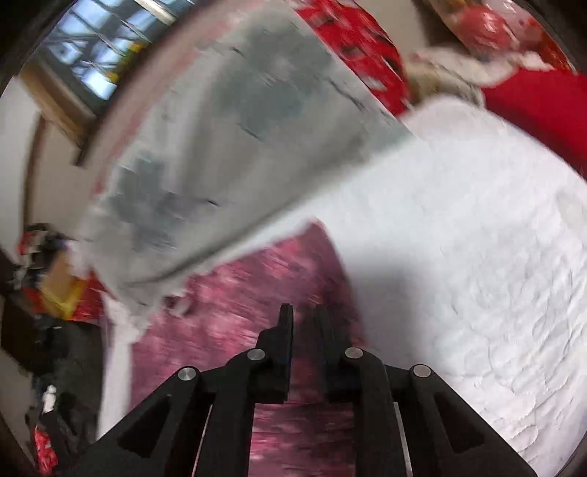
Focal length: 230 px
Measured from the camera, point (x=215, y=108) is 8 in away.
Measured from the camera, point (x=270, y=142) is 9 in away.
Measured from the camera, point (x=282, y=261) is 8 in away.
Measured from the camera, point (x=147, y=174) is 10 in away.
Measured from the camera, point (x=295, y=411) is 5 in away.
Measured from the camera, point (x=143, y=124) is 9 in away.
